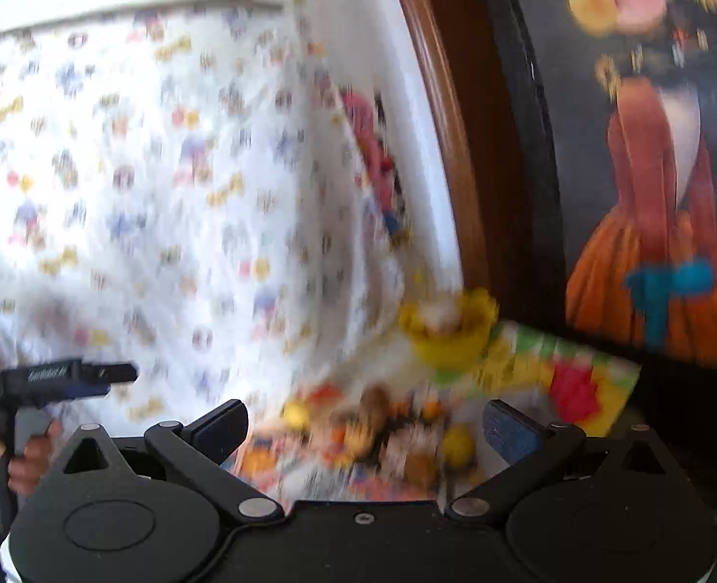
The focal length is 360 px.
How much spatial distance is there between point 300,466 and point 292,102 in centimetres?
65.2

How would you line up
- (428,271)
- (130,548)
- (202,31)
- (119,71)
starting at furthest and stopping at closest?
1. (428,271)
2. (202,31)
3. (119,71)
4. (130,548)

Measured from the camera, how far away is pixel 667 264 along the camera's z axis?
0.601 m

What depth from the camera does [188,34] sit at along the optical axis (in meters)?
0.472

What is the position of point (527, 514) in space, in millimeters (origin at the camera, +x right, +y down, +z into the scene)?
(28, 37, 48)

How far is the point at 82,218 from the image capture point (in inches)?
17.64

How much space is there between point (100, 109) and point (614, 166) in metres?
1.004

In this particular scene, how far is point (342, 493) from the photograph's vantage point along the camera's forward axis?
20.13 inches

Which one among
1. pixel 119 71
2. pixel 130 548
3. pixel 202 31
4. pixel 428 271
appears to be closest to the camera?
pixel 130 548

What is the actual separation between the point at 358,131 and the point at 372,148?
50mm

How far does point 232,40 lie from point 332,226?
1.381 feet

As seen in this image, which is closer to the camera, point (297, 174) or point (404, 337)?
point (297, 174)

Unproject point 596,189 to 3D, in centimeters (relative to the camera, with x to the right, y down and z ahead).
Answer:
(54.6, -24.7, 68.6)

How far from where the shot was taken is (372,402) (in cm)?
65.9

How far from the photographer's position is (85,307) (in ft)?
1.525

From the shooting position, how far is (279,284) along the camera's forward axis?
62.5 centimetres

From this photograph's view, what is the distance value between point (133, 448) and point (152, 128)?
58.7cm

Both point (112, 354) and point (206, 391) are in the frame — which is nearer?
point (112, 354)

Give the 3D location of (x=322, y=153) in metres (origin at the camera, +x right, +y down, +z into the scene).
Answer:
(-0.070, -0.265, 0.660)

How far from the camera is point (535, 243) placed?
888mm

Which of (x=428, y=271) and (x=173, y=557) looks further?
(x=428, y=271)

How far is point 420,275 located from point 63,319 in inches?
28.17

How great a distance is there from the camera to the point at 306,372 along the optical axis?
712 mm
